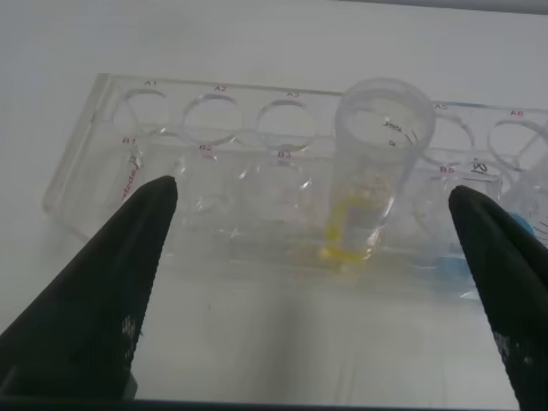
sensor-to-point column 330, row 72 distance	289 mm
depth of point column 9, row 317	210 mm
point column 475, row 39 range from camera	302 mm
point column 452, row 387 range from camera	186 mm
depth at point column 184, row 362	196 mm
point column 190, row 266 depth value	220 mm
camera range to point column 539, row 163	140 mm
